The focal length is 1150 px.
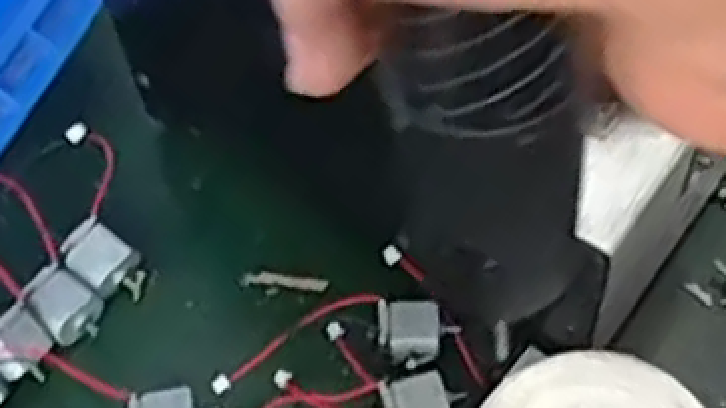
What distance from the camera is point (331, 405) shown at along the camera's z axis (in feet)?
1.12

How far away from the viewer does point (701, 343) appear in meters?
0.36

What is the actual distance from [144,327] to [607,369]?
0.17 m

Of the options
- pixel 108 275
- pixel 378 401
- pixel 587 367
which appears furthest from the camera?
pixel 108 275

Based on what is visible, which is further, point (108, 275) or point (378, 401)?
point (108, 275)

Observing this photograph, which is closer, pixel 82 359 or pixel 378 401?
pixel 378 401

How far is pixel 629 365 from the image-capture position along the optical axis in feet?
0.94

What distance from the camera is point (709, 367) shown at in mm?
354

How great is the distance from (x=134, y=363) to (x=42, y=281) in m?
0.04

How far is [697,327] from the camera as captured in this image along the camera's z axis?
14.13 inches

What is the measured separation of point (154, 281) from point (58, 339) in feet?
0.12

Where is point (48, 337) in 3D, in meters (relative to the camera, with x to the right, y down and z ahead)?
(-0.099, 0.042, 0.365)

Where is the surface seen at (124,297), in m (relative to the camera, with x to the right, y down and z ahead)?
(-0.079, 0.031, 0.384)

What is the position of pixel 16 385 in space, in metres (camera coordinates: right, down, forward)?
(-0.110, 0.058, 0.367)

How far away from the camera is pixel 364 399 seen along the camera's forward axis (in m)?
0.34

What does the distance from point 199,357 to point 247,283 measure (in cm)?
2.9

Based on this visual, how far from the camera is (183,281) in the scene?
387 mm

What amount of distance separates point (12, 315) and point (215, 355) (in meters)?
0.07

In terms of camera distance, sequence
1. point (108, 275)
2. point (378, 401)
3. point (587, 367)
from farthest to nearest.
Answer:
point (108, 275) → point (378, 401) → point (587, 367)

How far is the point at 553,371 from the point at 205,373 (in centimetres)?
13.9

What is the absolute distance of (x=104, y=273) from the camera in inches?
14.90

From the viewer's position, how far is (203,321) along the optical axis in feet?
1.27
